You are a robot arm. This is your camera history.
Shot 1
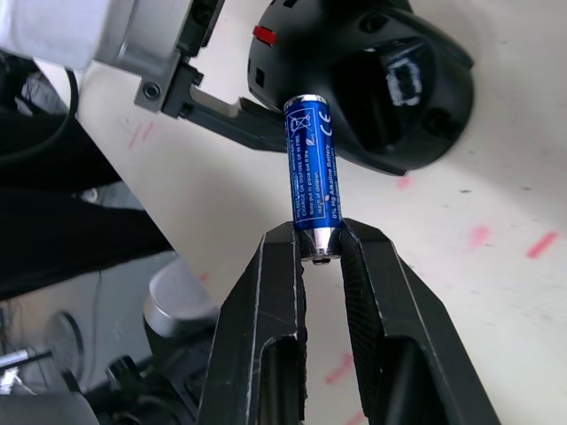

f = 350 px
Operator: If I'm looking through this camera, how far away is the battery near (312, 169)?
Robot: 9.9 cm
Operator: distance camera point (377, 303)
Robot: 6.2 cm
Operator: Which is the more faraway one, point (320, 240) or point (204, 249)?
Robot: point (204, 249)
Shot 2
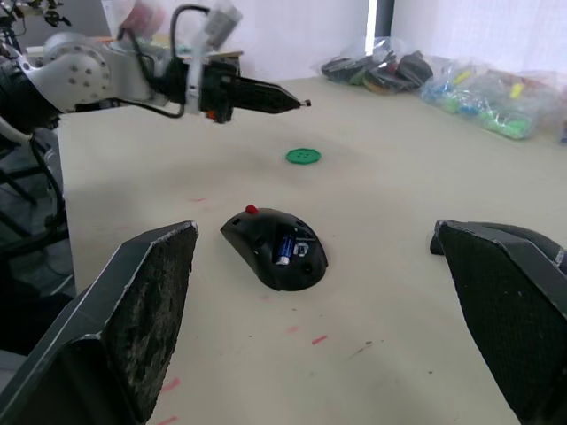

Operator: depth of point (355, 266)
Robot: 28.5 cm
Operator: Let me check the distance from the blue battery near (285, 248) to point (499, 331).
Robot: 20.7 cm
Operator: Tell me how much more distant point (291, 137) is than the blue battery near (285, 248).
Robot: 27.4 cm
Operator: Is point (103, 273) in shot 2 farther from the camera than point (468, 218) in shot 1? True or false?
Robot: false
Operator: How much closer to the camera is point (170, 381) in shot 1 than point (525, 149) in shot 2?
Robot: 14.7 cm
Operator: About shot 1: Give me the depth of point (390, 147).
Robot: 13.4 cm
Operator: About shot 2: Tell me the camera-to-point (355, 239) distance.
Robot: 31.5 cm
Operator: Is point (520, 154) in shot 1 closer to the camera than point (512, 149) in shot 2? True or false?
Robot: true
